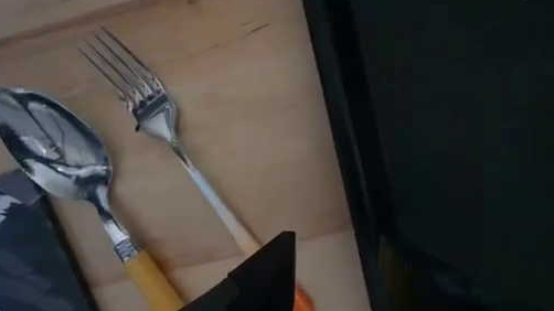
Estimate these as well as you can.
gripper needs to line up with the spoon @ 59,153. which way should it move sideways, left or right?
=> left
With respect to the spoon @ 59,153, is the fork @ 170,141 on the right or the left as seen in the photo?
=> right
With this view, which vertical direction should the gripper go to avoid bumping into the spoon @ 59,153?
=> down
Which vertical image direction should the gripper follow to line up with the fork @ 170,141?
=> up
